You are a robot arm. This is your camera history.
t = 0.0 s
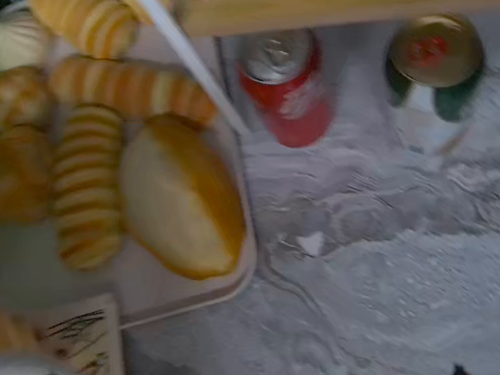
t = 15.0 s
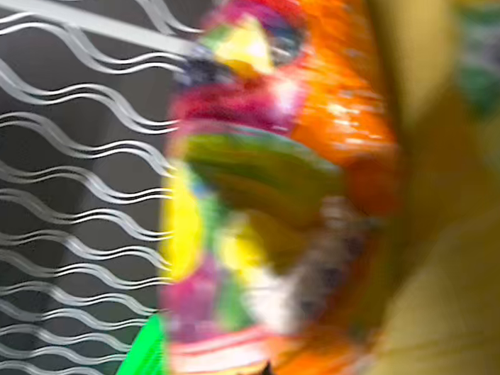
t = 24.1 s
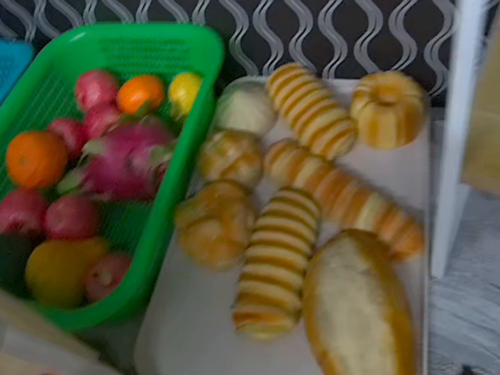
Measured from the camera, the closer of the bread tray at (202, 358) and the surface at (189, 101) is the bread tray at (202, 358).
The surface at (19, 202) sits 22 inches from the camera.
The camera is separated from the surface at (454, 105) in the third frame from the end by 12 inches.
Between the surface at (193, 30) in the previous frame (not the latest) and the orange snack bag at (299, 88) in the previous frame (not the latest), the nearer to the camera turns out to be the orange snack bag at (299, 88) in the previous frame (not the latest).
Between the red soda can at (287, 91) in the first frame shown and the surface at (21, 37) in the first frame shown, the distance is 13 inches.
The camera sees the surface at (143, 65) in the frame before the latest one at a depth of 13 inches.
